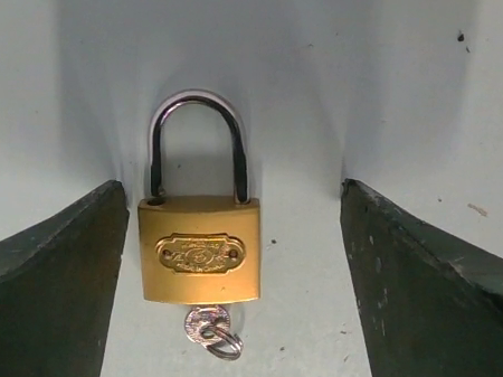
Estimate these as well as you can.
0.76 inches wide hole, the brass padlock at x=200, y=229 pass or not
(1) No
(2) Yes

1

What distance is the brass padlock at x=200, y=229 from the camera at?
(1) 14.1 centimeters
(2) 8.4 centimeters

1

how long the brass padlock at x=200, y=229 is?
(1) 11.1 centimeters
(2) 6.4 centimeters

2

